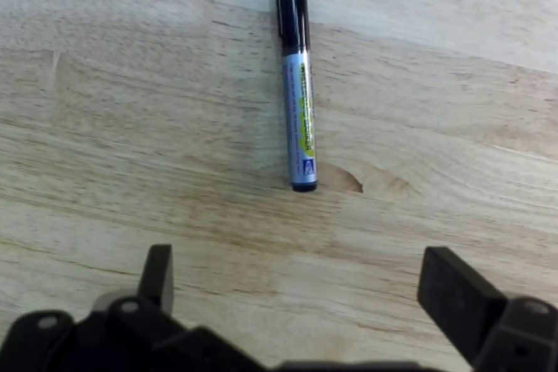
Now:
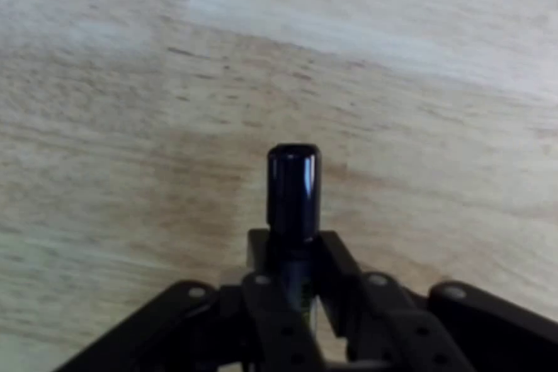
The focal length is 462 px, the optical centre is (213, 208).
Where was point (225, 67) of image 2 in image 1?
[250, 33]
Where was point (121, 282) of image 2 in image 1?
[178, 181]
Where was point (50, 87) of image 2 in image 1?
[134, 48]
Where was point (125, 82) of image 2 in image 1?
[183, 44]
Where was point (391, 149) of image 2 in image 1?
[360, 88]
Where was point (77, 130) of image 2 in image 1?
[151, 76]
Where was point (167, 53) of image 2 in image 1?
[211, 24]
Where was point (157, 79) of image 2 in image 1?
[205, 42]
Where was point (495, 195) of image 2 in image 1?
[431, 120]
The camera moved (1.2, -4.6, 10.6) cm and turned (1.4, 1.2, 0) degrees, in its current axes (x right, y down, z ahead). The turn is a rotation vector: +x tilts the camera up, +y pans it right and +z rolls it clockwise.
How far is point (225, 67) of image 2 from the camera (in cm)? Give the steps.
Match in image 1: (250, 33)
Lens distortion: small
With the camera's turn undone = (250, 33) rotated by (-1.4, -1.2, 0) degrees = (240, 46)
Disparity in y = 46 - 67 = -21 px
Pixels from centre = 46 - 208 = -162 px
Depth = (focal length × move down - pixels from centre × move ahead) / disparity = (462 × (-4.6) - (-162) × 10.6) / (-21) = (-2125.2 - (-1717.2)) / (-21) = -408 / (-21) = 19.4 cm
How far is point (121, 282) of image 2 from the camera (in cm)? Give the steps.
Match in image 1: (178, 181)
Lens distortion: small
With the camera's turn undone = (178, 181) rotated by (-1.4, -1.2, 0) degrees = (168, 192)
Disparity in y = 192 - 282 = -90 px
Pixels from centre = 192 - 208 = -16 px
Depth = (focal length × move down - pixels from centre × move ahead) / disparity = (462 × (-4.6) - (-16) × 10.6) / (-90) = (-2125.2 - (-169.6)) / (-90) = -1955.6 / (-90) = 21.7 cm
